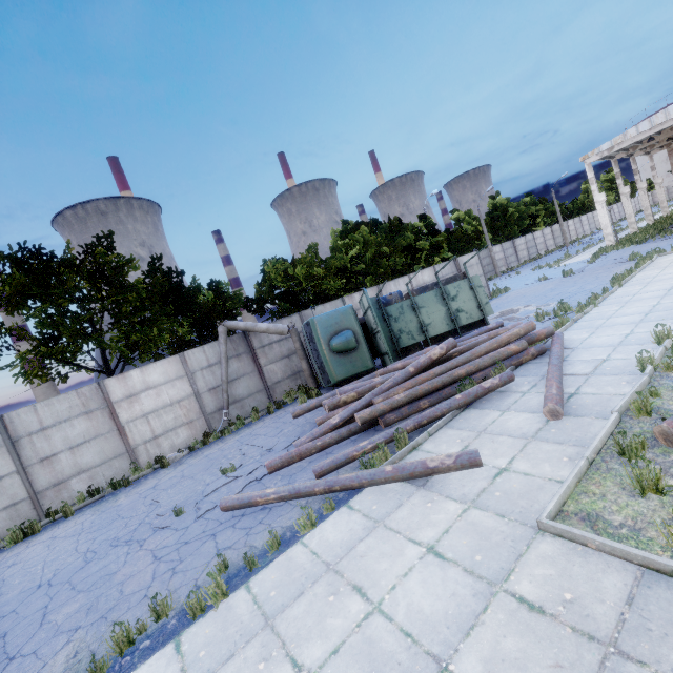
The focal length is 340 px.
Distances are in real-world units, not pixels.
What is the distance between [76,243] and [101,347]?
84.2 metres

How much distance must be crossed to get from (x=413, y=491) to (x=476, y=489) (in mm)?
1054

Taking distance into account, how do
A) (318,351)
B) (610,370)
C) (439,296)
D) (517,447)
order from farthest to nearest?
1. (439,296)
2. (318,351)
3. (610,370)
4. (517,447)

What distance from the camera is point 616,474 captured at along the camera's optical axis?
4652 mm

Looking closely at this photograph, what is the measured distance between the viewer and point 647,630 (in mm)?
2879

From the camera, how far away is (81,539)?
8.64 metres

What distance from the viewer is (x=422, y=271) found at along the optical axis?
22625 millimetres

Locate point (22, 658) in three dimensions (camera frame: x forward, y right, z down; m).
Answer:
(5.16, -4.82, 4.95)

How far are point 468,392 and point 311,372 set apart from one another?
8423 mm

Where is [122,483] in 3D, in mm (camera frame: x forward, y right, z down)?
(11586, -7368, 5051)

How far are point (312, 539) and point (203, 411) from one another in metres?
10.2

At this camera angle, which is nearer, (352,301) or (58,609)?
(58,609)

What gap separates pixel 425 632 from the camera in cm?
349

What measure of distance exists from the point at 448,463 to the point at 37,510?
43.9 feet

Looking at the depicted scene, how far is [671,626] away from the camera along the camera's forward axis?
9.36ft

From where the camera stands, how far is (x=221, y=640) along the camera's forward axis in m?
4.25

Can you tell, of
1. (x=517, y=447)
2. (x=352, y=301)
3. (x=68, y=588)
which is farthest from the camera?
(x=352, y=301)

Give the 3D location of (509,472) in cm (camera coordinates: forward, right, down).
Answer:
(547, 281, 221)

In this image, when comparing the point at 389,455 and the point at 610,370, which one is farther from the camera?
the point at 610,370

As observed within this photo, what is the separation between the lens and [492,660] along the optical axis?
305 cm

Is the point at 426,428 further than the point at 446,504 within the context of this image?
Yes

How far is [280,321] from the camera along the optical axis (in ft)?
53.6

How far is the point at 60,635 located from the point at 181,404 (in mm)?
8940
